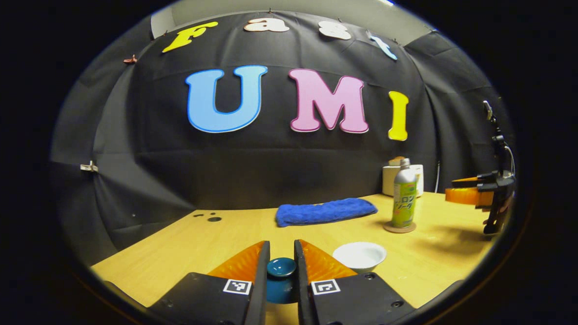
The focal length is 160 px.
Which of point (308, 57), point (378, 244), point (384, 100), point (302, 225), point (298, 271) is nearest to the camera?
point (298, 271)

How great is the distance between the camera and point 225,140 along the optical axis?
0.546 metres

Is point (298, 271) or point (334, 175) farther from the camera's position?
point (334, 175)

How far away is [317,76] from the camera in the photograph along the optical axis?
0.577 m

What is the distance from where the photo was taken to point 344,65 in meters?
0.607

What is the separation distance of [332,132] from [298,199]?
34.8cm

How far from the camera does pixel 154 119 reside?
1.482ft

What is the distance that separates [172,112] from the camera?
0.472 meters

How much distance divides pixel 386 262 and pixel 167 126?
0.810 metres

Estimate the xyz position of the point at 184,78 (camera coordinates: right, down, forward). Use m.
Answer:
(-0.437, -0.420, 0.462)

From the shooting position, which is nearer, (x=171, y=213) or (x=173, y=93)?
(x=173, y=93)

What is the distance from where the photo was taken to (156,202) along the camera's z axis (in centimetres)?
47.4

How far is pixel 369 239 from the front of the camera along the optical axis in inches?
10.90

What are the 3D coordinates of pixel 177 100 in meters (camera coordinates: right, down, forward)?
(-0.447, -0.296, 0.470)

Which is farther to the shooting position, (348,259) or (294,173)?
(294,173)

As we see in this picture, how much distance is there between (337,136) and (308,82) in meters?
0.288

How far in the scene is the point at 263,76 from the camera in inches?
21.40

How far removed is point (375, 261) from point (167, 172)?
72.4 cm

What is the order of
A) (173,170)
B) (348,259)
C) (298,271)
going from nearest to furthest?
(298,271) → (348,259) → (173,170)

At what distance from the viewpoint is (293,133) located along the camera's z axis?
592 mm

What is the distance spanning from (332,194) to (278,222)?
0.308 m

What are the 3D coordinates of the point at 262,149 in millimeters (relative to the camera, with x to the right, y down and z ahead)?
(-100, -58, 579)

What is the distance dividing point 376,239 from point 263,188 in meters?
0.452
